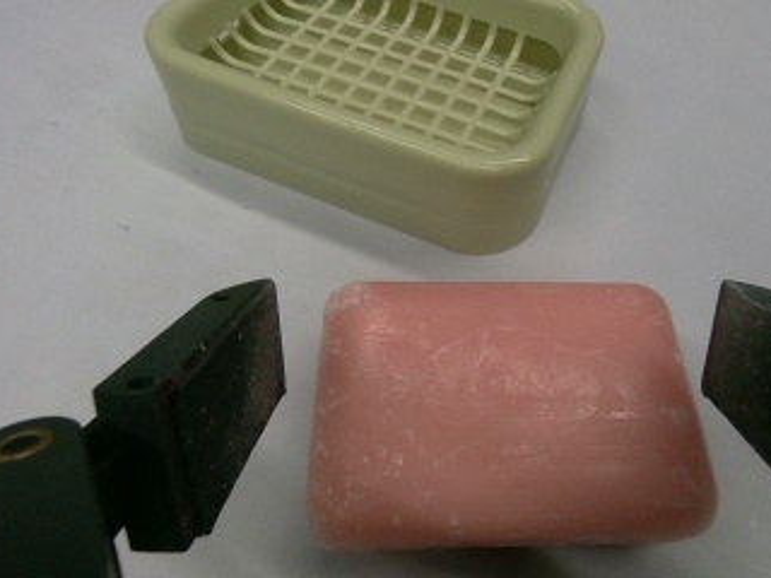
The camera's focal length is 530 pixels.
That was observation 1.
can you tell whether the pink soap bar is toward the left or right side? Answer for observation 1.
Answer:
right
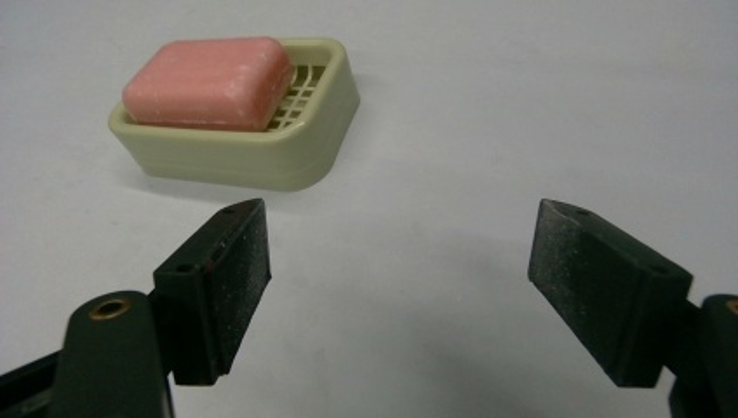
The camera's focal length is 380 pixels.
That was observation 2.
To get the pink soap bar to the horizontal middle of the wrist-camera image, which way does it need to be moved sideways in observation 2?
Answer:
right
